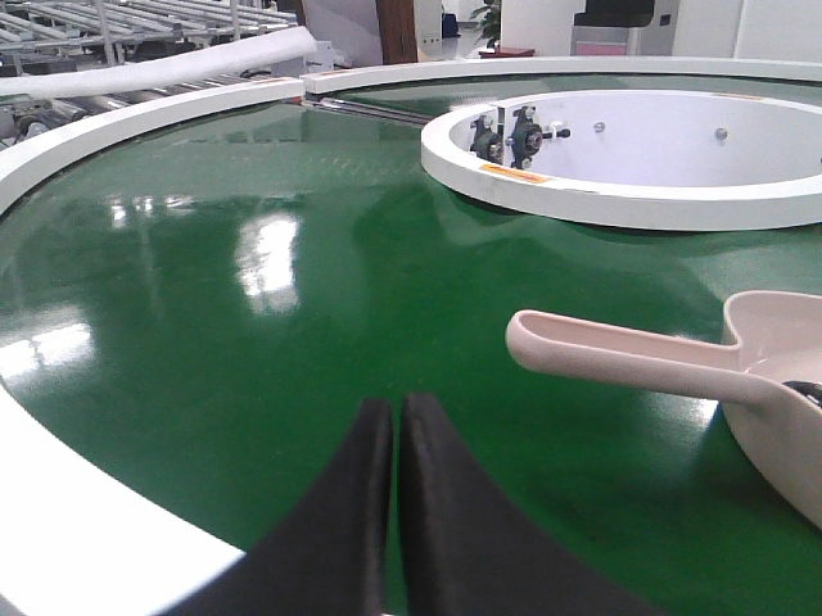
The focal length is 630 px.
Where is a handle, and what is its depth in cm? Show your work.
Pixel: (546, 343)
Edge pixels: (506, 336), (765, 379)
Size in pixels = √((765 − 506)² + (379 − 336)²) = 263 px
Actual size ≈ 11.6 cm
Depth = focal length × actual size / size in pixels = 630 × 11.6 / 263 = 27.8 cm
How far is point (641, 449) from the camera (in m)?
0.338
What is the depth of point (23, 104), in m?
1.542
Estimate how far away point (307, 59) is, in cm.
186.6
